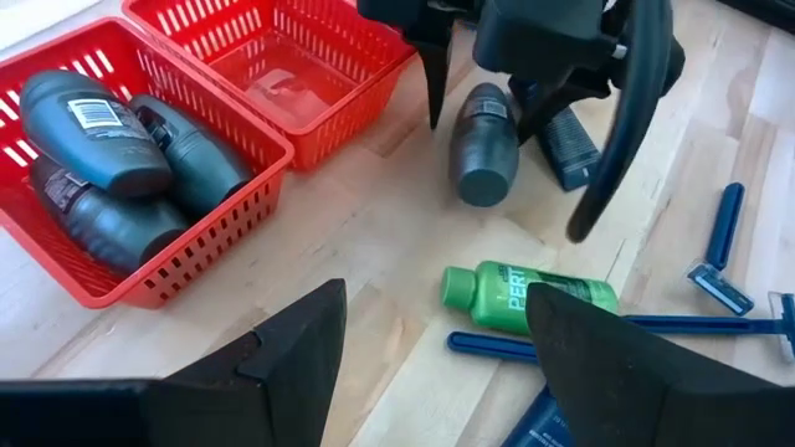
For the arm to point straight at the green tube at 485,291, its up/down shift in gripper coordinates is 5 centimetres down.
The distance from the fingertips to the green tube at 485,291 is 12 centimetres.
